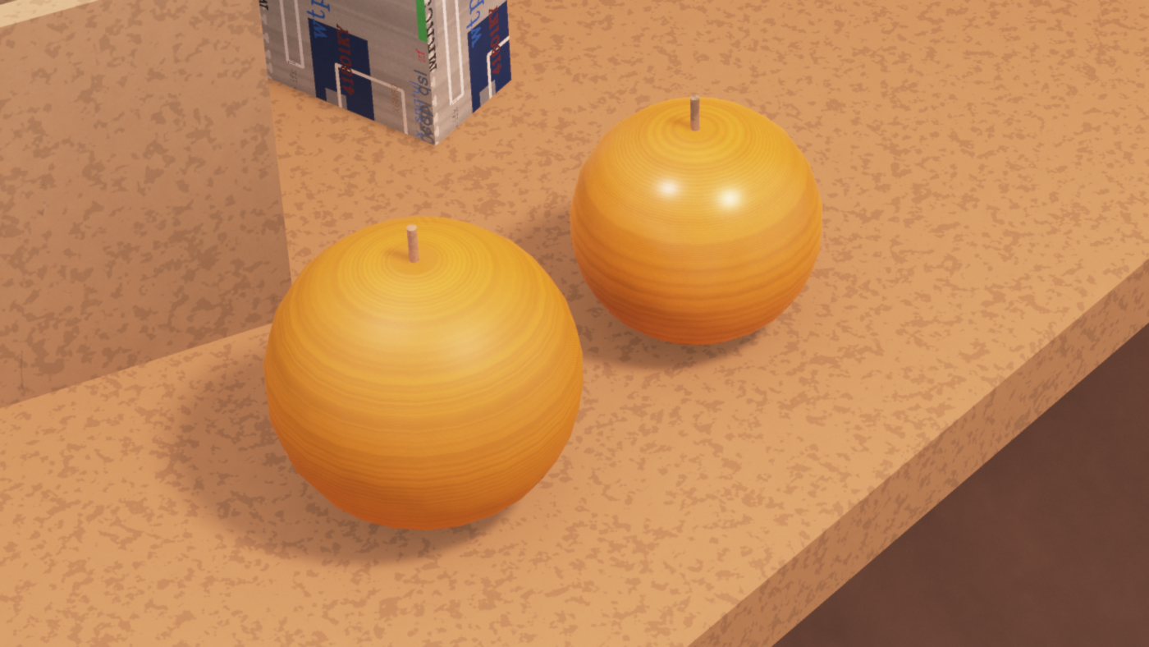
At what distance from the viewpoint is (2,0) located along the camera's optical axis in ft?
3.36

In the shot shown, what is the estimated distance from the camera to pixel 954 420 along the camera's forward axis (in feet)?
2.85

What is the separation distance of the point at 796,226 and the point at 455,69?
0.14 m

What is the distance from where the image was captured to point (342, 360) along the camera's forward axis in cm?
79.5

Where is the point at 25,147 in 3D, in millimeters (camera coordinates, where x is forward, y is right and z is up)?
(834, -141, 45)

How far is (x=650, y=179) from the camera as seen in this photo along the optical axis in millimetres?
854

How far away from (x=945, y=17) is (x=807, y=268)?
0.17 metres

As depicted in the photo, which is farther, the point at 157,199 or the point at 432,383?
the point at 157,199

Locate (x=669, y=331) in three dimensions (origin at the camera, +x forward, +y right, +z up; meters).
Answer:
(0.868, 0.025, -0.002)

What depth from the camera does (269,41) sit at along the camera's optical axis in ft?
3.22

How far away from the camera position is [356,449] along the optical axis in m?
0.80

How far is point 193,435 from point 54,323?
0.157ft

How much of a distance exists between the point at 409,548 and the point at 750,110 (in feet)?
0.50

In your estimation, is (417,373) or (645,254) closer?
(417,373)

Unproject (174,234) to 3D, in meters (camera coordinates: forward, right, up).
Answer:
(0.871, -0.107, 0.024)

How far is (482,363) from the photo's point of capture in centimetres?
79.3

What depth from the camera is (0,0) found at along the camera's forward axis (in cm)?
102.4

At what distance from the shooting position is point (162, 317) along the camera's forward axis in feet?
2.91

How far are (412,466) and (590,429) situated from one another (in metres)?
0.08

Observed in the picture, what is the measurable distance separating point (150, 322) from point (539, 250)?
0.376 feet
